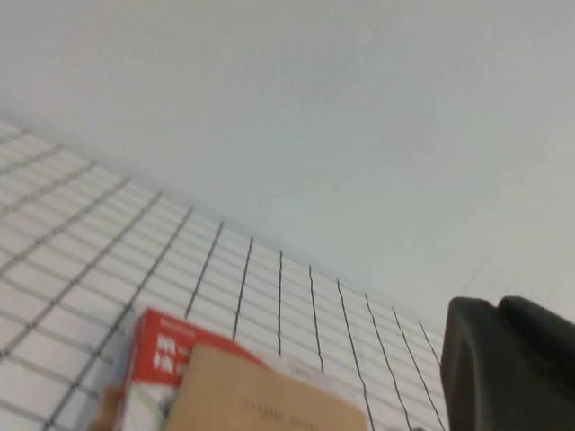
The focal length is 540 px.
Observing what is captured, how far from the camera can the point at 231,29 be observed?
667 mm

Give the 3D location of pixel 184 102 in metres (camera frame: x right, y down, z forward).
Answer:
(-0.126, -0.155, 0.705)

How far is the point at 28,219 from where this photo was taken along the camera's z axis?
51.1 centimetres

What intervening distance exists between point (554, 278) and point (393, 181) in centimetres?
28.0

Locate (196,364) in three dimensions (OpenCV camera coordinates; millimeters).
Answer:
(-59, 98, 377)

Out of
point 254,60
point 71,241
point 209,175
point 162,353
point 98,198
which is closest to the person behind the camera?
point 162,353

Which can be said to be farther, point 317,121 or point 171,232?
point 317,121

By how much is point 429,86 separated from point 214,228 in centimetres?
33.1

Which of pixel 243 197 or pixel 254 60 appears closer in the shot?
pixel 254 60

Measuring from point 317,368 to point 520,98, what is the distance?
426 millimetres

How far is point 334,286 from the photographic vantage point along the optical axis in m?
0.756

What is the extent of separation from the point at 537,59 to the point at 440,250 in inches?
10.73

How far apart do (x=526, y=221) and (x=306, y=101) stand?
1.126 feet

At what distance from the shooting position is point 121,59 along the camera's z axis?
0.689 meters

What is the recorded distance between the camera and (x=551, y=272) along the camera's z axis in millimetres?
780

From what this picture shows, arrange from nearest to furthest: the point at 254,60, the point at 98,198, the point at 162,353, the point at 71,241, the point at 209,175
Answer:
the point at 162,353
the point at 71,241
the point at 98,198
the point at 254,60
the point at 209,175

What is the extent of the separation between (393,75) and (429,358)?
359 mm

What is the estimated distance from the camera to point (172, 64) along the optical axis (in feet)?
2.255

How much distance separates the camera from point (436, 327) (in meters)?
0.810

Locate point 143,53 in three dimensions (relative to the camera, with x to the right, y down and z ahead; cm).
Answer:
(-17.3, -21.2, 68.5)

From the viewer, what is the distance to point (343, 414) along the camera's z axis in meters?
0.401

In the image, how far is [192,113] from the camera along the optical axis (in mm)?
710

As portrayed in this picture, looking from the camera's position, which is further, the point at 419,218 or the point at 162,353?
the point at 419,218
